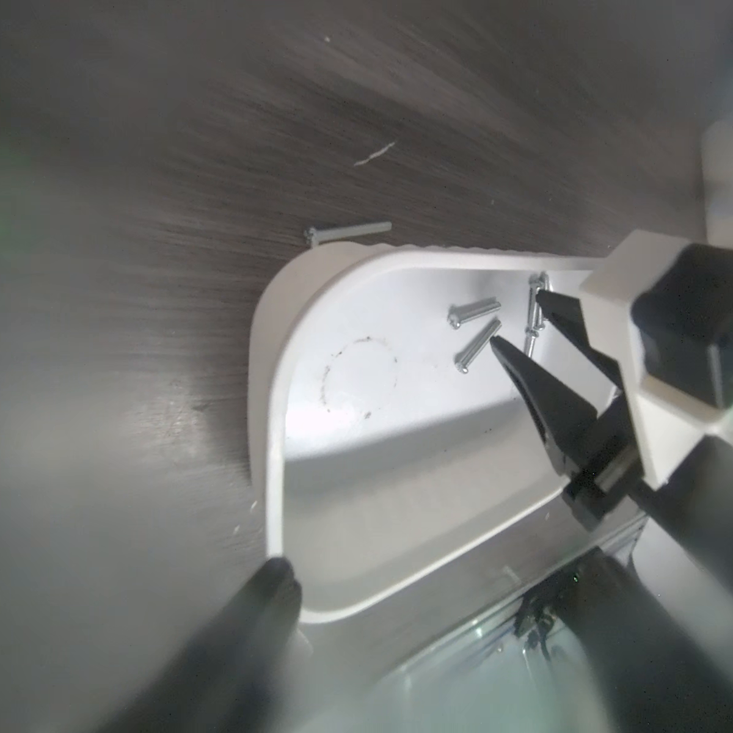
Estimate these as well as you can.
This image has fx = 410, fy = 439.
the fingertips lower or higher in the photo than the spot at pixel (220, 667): Higher
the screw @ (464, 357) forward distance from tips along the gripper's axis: 0.179m
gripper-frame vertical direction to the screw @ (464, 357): Down
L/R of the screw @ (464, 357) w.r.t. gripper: Right
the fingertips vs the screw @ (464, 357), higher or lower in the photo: Lower
